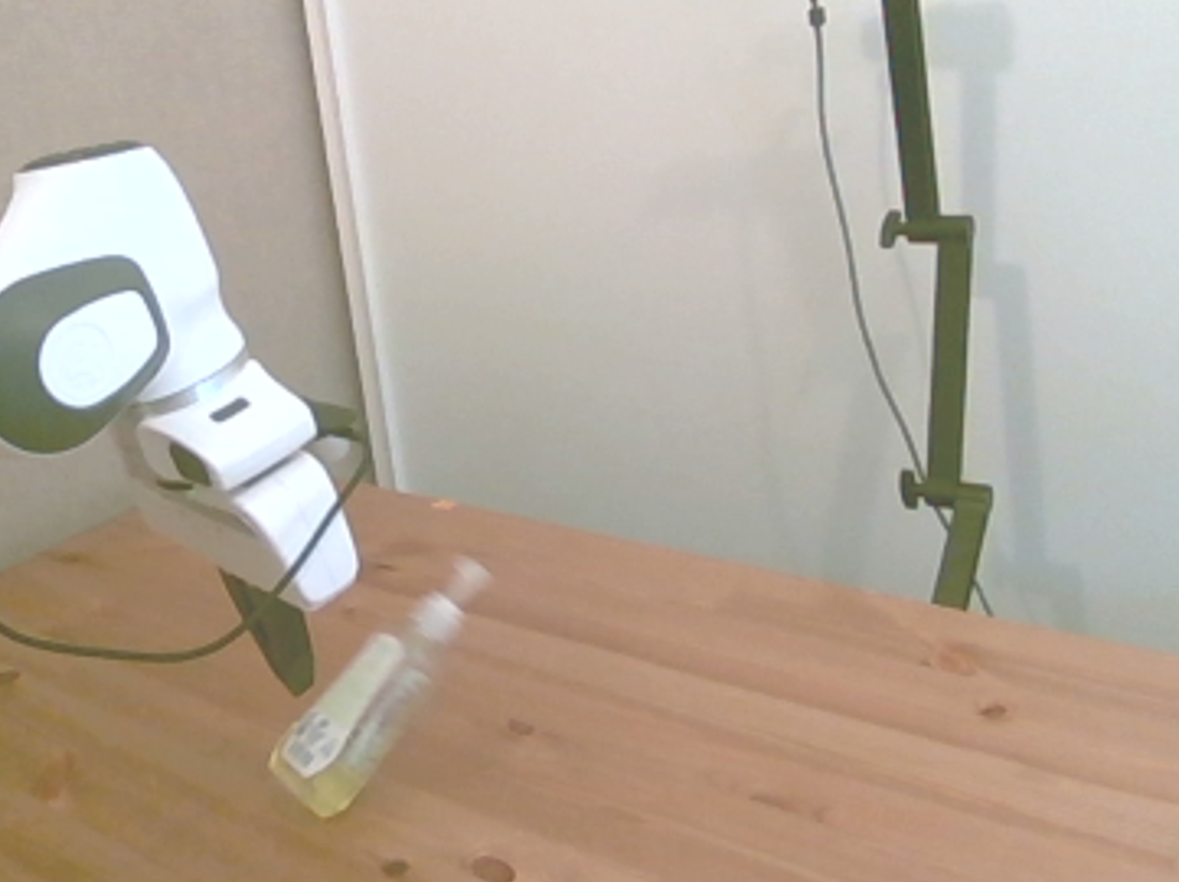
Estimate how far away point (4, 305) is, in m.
0.591
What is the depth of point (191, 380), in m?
0.681
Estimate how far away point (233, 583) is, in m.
0.771
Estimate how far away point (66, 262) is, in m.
0.620
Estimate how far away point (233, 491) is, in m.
0.663
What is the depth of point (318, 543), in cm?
67.1
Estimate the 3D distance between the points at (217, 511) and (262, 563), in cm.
4.6
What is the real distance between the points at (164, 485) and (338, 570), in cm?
11.5
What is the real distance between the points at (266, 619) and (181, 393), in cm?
15.9
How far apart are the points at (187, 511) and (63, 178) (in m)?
0.218
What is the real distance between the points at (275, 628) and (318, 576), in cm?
10.4
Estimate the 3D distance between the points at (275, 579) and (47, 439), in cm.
15.4
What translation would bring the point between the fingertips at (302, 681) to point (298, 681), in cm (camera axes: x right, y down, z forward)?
-0.1, -0.3, -1.1
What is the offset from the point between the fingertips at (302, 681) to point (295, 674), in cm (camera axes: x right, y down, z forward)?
-0.2, -0.8, -1.4
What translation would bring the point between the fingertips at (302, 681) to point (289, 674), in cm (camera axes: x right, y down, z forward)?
-0.6, -0.9, -1.8
